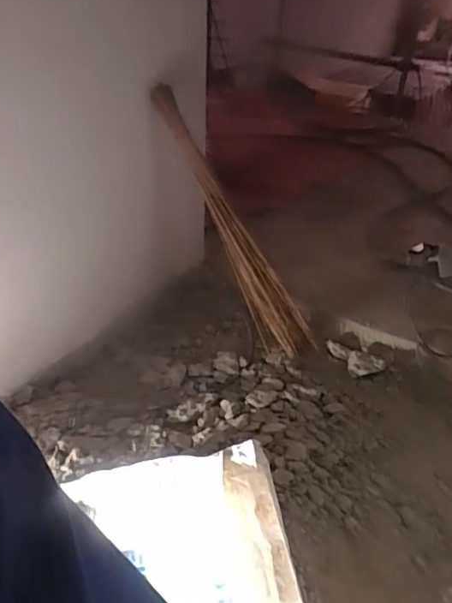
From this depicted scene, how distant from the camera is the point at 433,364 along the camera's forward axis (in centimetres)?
128.7

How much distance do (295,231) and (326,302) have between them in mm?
287

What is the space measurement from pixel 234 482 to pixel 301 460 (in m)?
0.20

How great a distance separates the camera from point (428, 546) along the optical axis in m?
0.92

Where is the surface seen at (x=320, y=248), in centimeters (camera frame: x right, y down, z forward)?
(30.9, -17.2, 175.2)

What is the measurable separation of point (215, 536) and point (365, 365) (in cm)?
60.8

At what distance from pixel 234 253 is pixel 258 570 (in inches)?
31.37

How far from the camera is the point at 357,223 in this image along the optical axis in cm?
182.6

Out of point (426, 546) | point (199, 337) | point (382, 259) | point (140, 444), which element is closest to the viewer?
point (426, 546)

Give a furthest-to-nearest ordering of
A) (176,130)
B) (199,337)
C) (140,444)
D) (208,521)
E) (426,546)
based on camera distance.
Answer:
(199,337) → (176,130) → (140,444) → (426,546) → (208,521)

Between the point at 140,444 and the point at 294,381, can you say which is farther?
the point at 294,381

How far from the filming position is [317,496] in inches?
36.95

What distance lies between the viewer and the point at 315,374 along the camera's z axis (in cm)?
127.8

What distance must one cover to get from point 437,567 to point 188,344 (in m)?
0.74

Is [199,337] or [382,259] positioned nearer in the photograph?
[199,337]

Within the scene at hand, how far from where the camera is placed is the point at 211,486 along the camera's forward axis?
0.85 metres

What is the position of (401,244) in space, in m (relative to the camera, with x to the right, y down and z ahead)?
(0.693, -0.224, 2.105)

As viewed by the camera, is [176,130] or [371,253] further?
[371,253]

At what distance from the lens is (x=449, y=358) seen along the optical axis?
1.30 metres

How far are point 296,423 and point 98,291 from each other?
1.764 feet

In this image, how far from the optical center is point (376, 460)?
104.6 centimetres

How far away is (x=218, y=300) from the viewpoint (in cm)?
156.2

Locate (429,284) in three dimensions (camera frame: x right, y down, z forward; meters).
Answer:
(0.595, -0.049, 1.561)
